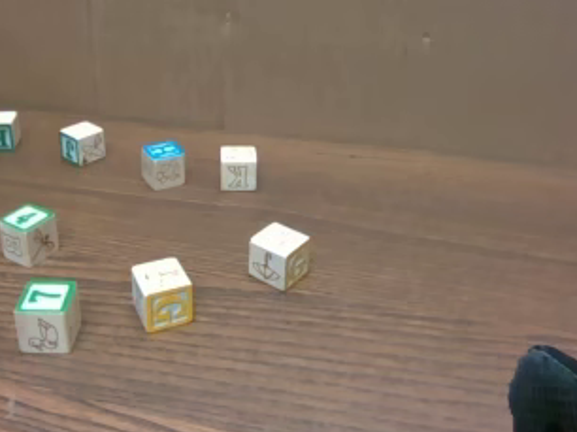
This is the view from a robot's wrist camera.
I'd like to know the width of the pale cube at (48, 306).
about 0.036 metres

